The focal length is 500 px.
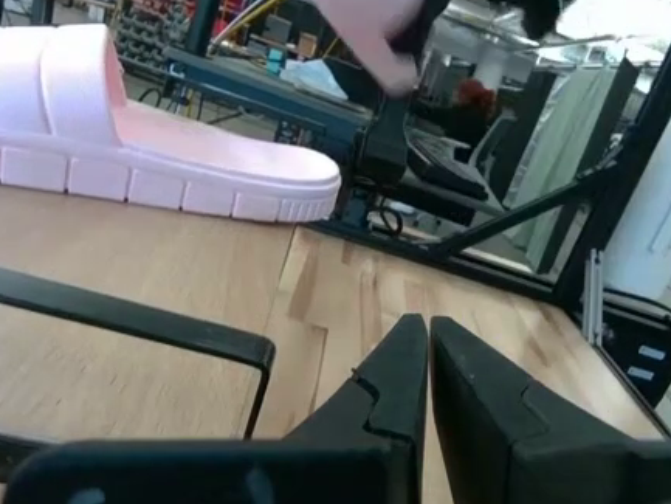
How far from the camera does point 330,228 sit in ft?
2.485

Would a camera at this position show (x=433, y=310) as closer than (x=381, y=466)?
No

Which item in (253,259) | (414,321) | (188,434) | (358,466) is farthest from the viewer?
(253,259)

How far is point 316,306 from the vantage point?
532 millimetres

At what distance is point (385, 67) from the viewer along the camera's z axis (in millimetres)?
435

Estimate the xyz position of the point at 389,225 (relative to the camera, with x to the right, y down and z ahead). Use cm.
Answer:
(9.0, -4.3, 81.5)

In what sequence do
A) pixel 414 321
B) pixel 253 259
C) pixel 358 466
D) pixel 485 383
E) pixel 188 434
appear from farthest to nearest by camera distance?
1. pixel 253 259
2. pixel 188 434
3. pixel 414 321
4. pixel 485 383
5. pixel 358 466

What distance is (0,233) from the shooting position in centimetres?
47.3

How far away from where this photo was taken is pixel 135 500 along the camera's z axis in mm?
37

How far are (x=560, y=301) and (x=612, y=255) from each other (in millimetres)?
110

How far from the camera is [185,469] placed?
0.118 feet

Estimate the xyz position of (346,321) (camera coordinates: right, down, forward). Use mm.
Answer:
(12, 72, 518)

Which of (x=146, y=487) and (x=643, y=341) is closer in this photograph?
(x=146, y=487)

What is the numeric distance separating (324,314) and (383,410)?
0.456 m

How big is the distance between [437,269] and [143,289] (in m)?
0.440

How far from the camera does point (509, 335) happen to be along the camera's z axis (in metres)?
0.611

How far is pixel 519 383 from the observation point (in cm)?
7.0

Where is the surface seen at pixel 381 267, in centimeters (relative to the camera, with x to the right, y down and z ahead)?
(6.5, 2.1, 69.1)

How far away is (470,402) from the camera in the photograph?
0.233 feet

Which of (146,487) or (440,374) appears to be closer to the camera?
(146,487)

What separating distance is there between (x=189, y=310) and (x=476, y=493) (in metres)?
0.408

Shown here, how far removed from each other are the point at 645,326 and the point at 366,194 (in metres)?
0.510

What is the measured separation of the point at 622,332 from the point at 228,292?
656 millimetres
